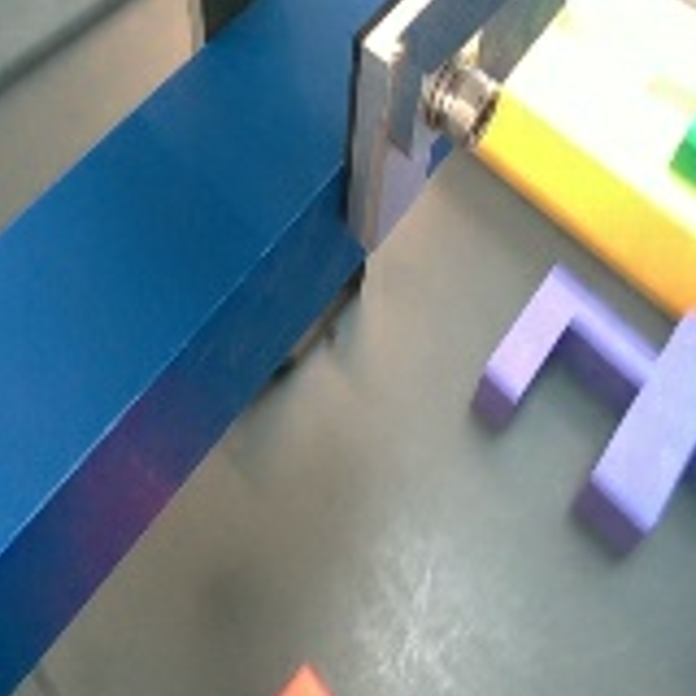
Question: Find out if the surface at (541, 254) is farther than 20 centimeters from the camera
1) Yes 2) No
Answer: 1

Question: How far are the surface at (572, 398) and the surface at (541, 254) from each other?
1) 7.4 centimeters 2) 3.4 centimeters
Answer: 1

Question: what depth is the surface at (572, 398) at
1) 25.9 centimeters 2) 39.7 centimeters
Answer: 2

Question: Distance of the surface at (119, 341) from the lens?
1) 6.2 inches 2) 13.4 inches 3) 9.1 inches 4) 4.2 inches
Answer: 4

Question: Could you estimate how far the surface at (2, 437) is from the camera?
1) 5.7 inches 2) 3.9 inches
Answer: 2

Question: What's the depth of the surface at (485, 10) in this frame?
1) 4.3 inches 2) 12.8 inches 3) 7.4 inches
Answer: 1

